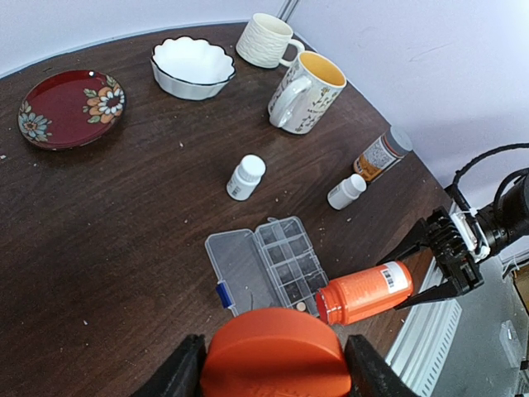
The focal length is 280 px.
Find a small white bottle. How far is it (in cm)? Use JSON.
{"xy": [246, 175], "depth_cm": 31.7}
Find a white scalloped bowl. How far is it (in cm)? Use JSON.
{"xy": [192, 69], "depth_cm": 43.1}
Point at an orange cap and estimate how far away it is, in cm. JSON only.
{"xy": [270, 351], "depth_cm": 7.4}
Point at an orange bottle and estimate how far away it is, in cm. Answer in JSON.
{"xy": [355, 297], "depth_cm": 26.5}
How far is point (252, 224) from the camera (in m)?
0.351
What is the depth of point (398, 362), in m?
0.338
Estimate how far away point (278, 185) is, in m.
0.399
